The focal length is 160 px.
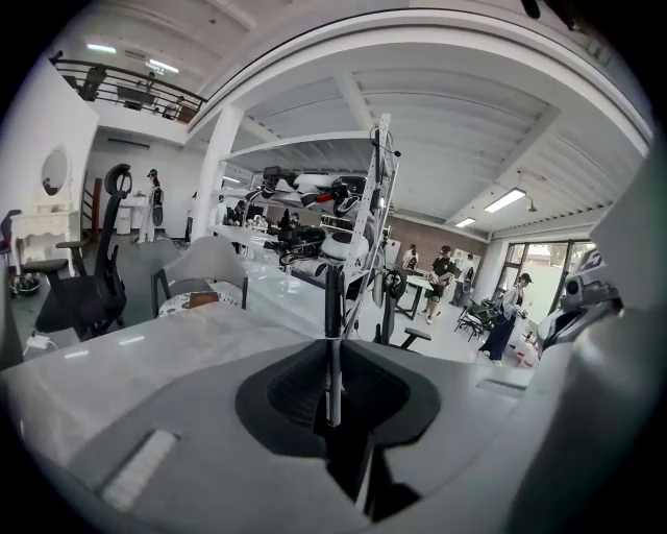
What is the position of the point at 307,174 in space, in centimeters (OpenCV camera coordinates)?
(-18.1, -63.8, 102.1)

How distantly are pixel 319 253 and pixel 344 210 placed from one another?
44.5 centimetres

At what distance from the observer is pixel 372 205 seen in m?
0.798

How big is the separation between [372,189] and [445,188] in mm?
3491

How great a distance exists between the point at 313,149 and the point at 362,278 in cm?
118.9

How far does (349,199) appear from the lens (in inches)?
32.25

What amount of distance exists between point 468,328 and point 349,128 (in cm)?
485.2

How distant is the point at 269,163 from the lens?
59.85 inches

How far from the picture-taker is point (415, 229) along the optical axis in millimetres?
4940

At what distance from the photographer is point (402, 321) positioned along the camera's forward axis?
2.810 meters

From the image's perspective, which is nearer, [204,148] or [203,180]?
[203,180]

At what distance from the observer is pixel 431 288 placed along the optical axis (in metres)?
2.863

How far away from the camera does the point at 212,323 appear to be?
0.993ft

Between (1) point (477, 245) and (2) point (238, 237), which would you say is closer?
(2) point (238, 237)

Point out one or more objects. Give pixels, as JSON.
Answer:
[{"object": "single marker", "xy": [332, 381]}]

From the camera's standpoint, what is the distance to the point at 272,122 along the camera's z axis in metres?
2.115

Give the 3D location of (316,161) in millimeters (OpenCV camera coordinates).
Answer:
(-160, -963, 1307)

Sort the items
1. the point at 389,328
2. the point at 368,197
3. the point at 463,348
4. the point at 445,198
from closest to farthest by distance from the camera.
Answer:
the point at 368,197 < the point at 389,328 < the point at 463,348 < the point at 445,198
